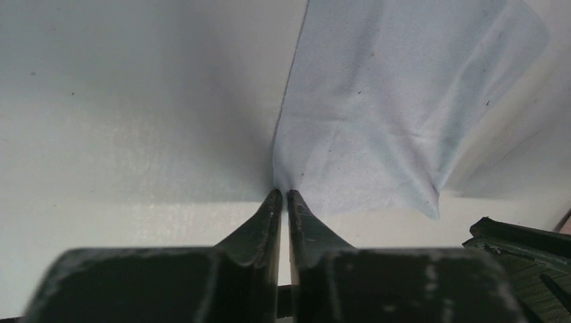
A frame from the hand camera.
**Question:** Is the cloth seen at column 407, row 65 inside 40 mm of the manipulator's finger tips?
1: Yes 2: No
**Answer:** 2: No

